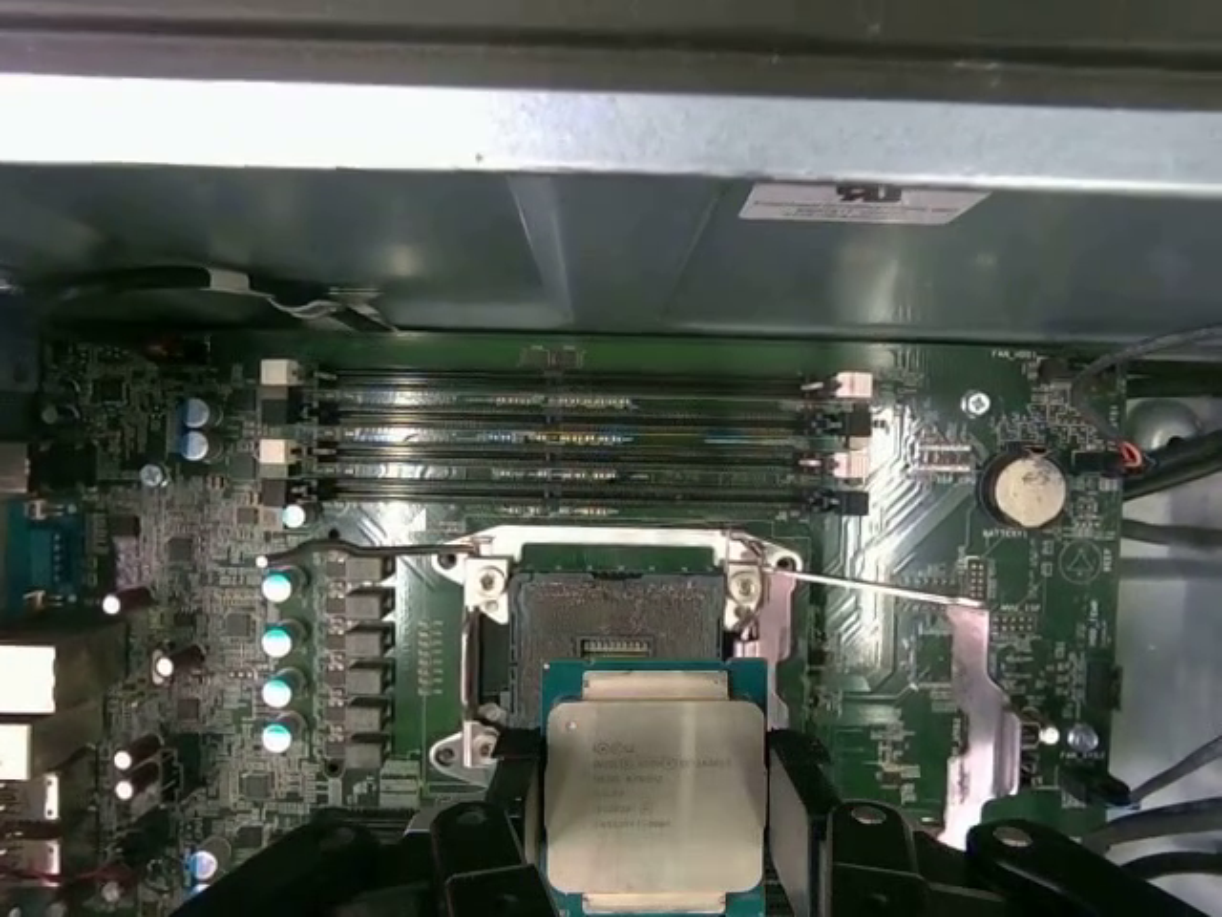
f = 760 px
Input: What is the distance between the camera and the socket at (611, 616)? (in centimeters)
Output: 21.1cm
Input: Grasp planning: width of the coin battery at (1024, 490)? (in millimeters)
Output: 24mm
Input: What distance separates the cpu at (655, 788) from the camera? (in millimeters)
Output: 143mm
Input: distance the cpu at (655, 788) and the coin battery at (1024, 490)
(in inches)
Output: 5.4in
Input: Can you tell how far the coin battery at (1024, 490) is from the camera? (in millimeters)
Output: 209mm
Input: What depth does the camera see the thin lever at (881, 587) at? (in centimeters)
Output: 21.3cm
